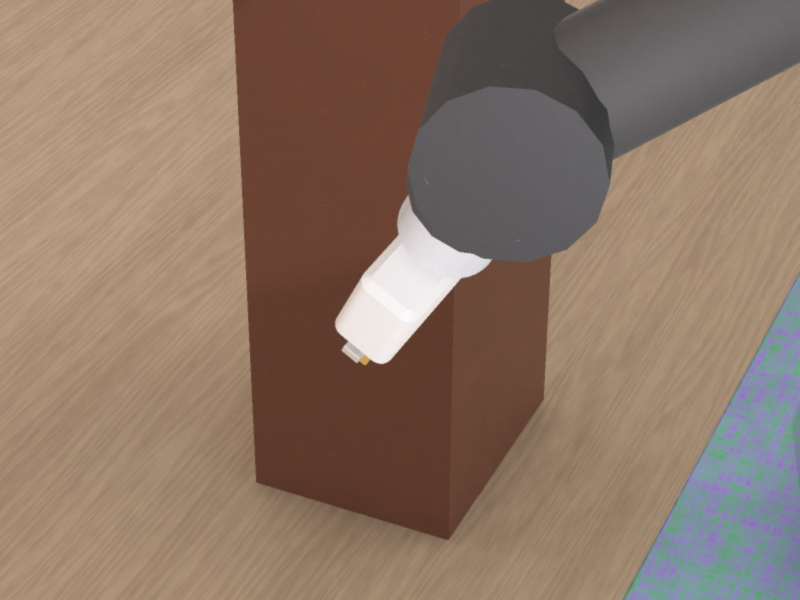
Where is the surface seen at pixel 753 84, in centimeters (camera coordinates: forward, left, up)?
(94.8, -17.2, 10.5)

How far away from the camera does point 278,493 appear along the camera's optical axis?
2.376m

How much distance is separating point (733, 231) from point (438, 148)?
6.715 ft

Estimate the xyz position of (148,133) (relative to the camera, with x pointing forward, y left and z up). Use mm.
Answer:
(3135, 403, 267)

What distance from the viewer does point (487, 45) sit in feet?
3.009

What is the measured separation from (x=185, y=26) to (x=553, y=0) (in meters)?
2.575

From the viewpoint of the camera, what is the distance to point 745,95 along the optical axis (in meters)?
3.250

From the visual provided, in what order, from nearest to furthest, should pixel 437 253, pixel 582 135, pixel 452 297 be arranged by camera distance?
pixel 582 135
pixel 437 253
pixel 452 297

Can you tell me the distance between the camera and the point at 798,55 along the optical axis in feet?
3.083

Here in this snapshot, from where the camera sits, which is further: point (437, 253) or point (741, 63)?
point (437, 253)

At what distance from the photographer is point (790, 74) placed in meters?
3.315

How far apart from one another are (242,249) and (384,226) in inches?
30.40

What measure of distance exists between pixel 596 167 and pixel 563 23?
0.082m

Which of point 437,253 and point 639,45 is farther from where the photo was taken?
point 437,253

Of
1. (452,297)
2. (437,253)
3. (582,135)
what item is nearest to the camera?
(582,135)

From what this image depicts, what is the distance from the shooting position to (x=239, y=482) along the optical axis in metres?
2.393

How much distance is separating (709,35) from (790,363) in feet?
1.581

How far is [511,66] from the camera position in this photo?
0.893m

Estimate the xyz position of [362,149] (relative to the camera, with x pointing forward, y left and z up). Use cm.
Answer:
(206.1, 4.0, 15.9)

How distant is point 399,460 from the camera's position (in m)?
2.266

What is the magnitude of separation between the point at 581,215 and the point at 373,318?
0.549 feet

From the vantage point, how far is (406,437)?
7.360 feet

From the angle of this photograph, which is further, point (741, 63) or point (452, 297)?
point (452, 297)
